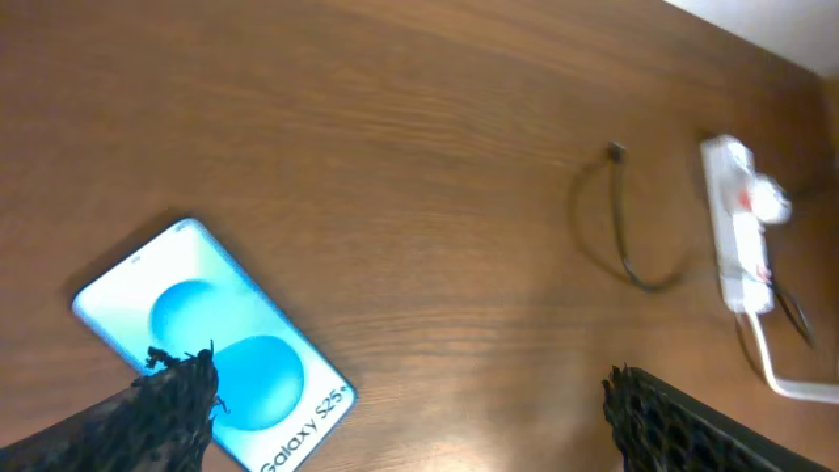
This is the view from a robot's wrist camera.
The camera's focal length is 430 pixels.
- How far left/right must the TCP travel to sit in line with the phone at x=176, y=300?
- Roughly 5.5 inches left.
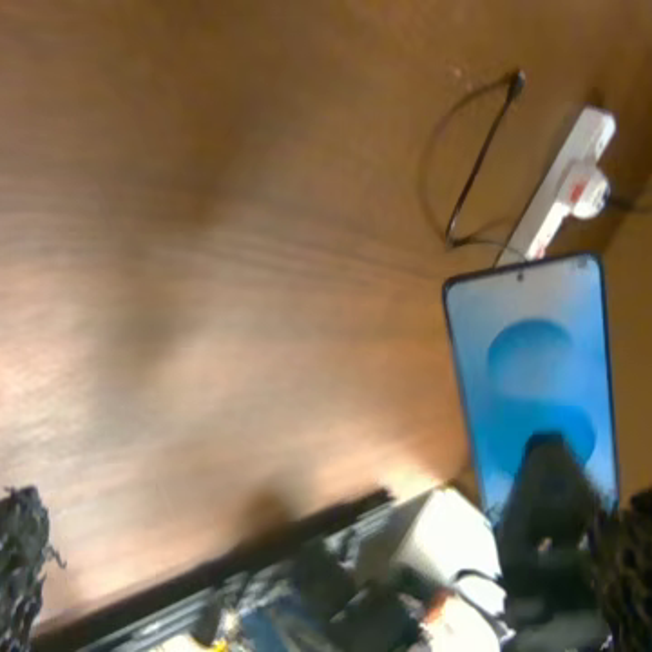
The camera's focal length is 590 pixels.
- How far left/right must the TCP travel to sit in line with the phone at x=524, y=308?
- Roughly 4.0 inches right.
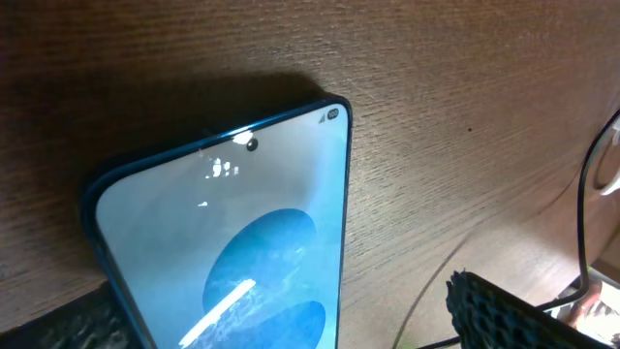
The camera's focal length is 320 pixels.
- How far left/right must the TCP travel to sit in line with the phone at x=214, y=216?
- Roughly 1.0 inches left.
